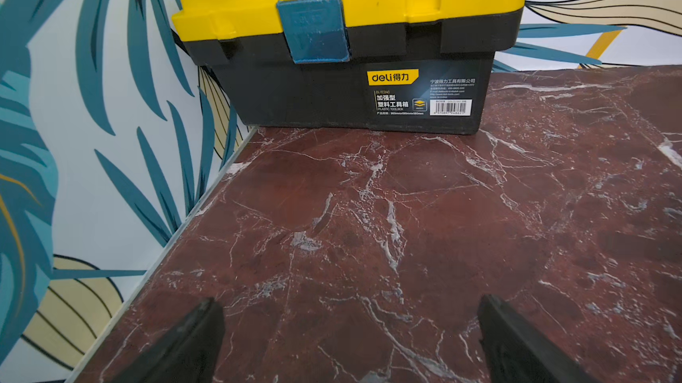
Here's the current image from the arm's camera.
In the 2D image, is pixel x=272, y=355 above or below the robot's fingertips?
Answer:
Below
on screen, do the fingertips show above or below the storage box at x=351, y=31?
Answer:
Below
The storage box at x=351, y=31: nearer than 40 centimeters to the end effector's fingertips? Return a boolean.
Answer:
True
